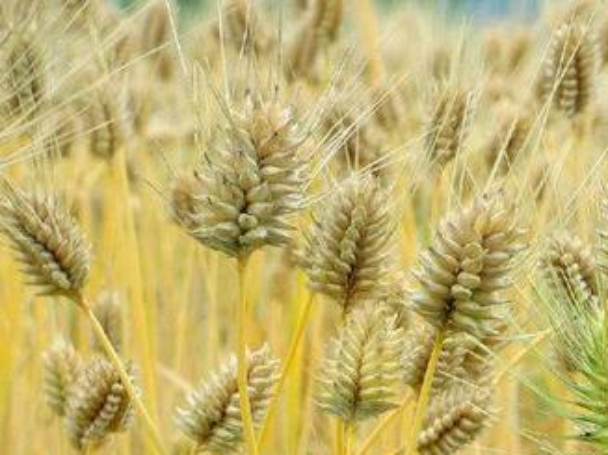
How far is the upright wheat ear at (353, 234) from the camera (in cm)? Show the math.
Opposite edges: (370, 176), (332, 300)
Physical size ≈ 4.0 cm
Apparent size = √((370 - 332)² + (300 - 176)²) = 130 px
Focal length ≈ 4920 px
Distance = focal length × physical size / apparent size = 4920 × 4.0 / 130 = 151.4 cm
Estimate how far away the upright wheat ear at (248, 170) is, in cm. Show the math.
Opposite edges: (249, 101), (249, 256)
Physical size ≈ 4.6 cm
Apparent size = 256 - 101 = 155 px
Distance = focal length × physical size / apparent size = 4920 × 4.6 / 155 = 146.0 cm
